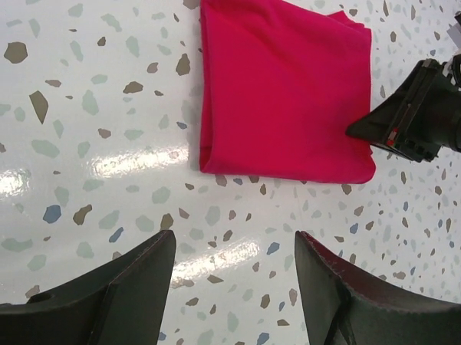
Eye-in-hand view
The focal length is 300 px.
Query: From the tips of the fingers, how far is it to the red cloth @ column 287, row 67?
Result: Estimated at 11 inches.
